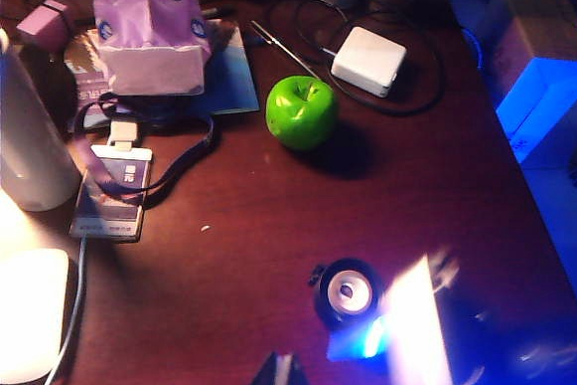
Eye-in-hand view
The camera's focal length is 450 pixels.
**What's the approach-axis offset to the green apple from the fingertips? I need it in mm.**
375mm along the approach axis.

